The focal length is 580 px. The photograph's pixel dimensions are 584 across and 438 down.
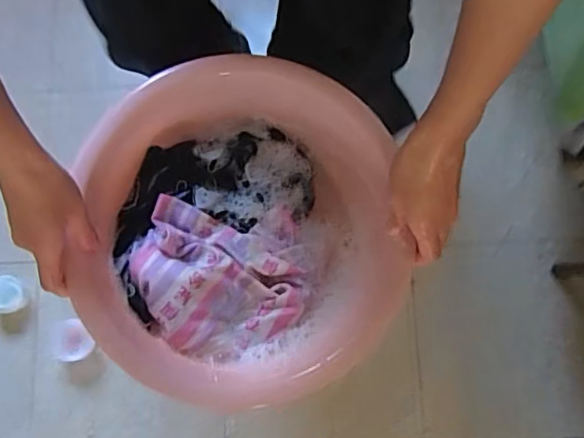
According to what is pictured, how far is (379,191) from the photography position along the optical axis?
1.888ft

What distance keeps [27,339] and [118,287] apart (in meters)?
0.46

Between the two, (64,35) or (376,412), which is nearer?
(376,412)

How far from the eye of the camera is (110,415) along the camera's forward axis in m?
0.89

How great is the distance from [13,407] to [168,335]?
49.7 cm

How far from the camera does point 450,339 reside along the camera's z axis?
0.91 metres

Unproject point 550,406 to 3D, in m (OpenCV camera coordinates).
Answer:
(0.386, 0.280, 0.867)

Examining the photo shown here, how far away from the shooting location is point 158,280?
54.0cm

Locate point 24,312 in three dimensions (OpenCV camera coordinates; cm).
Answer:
(-42.0, 14.7, 91.1)

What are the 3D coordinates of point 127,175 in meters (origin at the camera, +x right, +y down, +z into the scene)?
(-0.166, -0.044, 0.586)

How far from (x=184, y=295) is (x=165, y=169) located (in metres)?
0.13

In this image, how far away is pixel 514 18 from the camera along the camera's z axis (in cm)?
36.2

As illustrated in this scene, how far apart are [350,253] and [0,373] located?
2.050 feet

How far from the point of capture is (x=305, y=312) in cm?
56.8

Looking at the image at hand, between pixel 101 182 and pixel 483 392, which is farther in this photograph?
pixel 483 392

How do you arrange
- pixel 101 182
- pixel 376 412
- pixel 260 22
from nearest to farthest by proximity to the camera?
pixel 101 182
pixel 376 412
pixel 260 22

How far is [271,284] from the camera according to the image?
57.8 centimetres

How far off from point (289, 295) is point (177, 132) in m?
0.21

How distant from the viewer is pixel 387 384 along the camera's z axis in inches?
35.03

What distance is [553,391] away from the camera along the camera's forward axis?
86.8 centimetres

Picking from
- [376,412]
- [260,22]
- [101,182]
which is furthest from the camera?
[260,22]

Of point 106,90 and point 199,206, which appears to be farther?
point 106,90

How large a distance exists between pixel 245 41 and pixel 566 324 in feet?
2.25
